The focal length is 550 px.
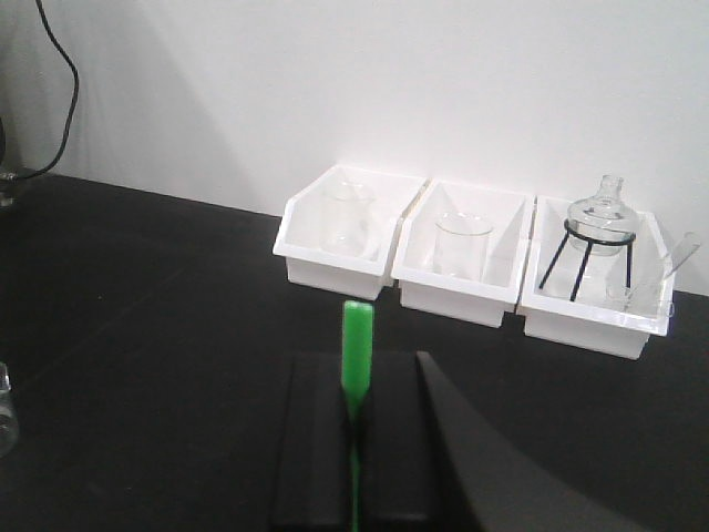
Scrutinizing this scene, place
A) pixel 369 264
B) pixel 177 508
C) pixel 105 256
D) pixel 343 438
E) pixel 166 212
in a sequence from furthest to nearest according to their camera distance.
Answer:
pixel 166 212 > pixel 105 256 > pixel 369 264 > pixel 177 508 > pixel 343 438

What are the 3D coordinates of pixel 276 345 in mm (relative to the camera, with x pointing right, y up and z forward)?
(-90, -112, 629)

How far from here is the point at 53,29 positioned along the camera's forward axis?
37.93 inches

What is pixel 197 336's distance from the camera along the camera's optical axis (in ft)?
2.088

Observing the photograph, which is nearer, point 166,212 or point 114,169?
point 166,212

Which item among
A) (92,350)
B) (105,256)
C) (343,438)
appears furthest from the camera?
(105,256)

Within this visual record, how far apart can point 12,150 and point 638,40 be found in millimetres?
1077

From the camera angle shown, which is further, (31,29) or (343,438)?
(31,29)

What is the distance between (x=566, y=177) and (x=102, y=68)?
0.793 metres

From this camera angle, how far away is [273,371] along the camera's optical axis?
1.928 feet

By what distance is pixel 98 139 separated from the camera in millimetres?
1028

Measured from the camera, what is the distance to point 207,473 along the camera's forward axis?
46.5cm

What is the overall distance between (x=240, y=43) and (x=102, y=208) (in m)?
0.373

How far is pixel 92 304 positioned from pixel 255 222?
31.5 centimetres

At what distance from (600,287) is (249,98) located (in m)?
0.599

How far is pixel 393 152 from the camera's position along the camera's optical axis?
85.4 centimetres

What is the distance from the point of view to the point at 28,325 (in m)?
0.640

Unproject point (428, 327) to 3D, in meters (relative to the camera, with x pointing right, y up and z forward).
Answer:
(0.091, -0.098, 0.675)

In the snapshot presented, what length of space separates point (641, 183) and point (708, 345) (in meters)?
0.227

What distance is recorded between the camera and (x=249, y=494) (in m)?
0.076

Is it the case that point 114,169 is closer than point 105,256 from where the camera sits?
No

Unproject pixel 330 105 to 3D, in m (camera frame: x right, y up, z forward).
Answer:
(-0.037, 0.223, 0.856)

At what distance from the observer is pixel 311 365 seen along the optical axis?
114mm
